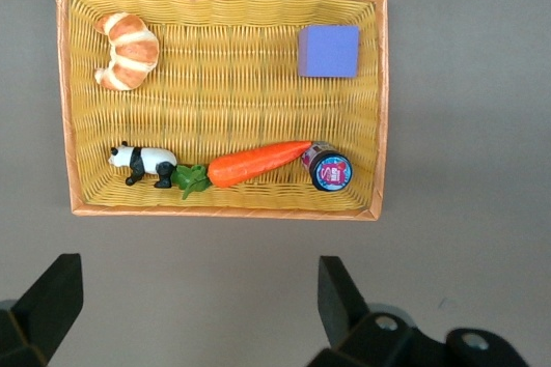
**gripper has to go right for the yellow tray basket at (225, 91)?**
yep

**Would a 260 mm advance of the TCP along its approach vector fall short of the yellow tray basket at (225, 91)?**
yep

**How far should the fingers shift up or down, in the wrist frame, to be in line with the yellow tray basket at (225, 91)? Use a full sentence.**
In the eye-in-hand camera, the up/down gap between the gripper's aim and the yellow tray basket at (225, 91) is 77 mm up.

